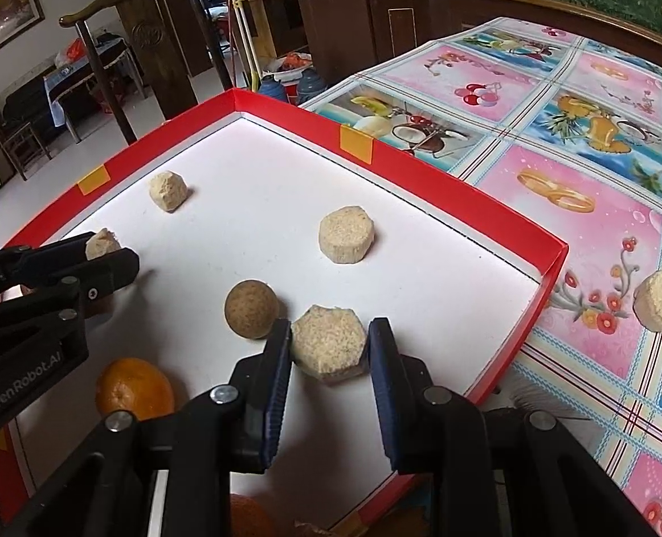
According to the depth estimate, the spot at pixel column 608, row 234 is 0.154 meters from the camera.
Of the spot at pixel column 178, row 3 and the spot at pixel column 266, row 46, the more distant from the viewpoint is the spot at pixel column 178, row 3.
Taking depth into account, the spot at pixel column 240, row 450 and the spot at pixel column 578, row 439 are 0.123 meters apart.
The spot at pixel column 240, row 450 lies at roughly 0.068 meters from the camera.
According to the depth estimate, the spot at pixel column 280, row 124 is 0.236 meters from the camera.
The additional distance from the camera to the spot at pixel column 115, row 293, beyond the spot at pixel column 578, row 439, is 0.069 meters.
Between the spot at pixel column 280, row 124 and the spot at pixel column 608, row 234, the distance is 0.229 meters.
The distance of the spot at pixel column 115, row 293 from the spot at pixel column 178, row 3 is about 3.714 meters.
